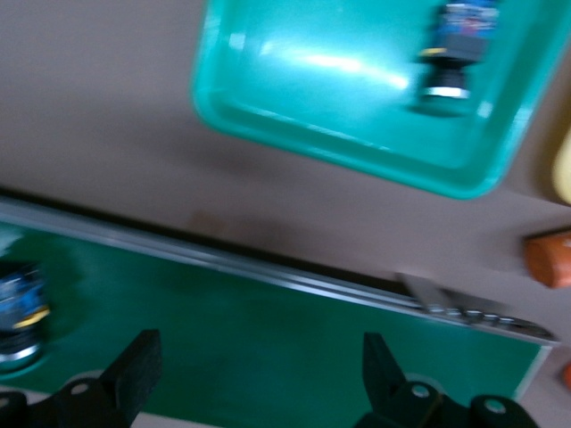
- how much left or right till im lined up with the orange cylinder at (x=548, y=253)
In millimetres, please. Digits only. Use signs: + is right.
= 238
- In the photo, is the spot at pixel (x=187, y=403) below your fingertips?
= yes
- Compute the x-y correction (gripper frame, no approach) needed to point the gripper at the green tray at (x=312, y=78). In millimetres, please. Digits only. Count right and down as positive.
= (32, -156)
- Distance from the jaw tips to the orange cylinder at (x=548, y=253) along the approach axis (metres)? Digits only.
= 0.132
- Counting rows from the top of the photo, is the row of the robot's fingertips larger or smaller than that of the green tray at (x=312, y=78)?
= larger
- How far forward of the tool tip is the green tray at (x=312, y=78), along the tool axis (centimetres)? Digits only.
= 13.0
